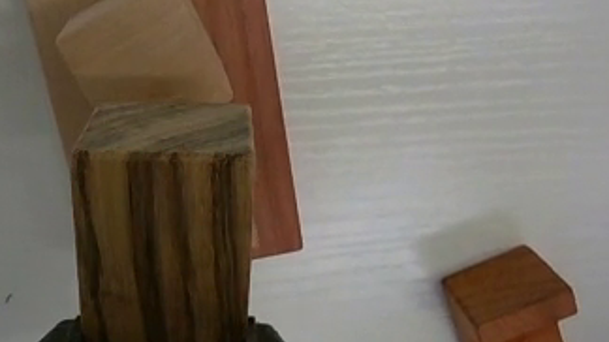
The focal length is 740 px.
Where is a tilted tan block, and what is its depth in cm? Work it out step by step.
Position in the image: (145, 44)
Endpoints: (82, 92), (204, 30)
Apparent size = √((204 − 82)² + (92 − 30)²) = 137 px
Actual size ≈ 3.2 cm
Depth = focal length × actual size / apparent size = 740 × 3.2 / 137 = 17.3 cm
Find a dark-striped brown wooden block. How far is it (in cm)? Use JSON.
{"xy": [164, 288], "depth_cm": 12.7}
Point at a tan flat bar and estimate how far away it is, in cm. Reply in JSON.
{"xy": [62, 4], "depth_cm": 18.5}
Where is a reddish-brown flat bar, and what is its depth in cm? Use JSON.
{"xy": [250, 51], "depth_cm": 19.2}
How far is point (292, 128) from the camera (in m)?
0.22
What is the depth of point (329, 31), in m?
0.20
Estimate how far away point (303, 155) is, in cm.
21.9
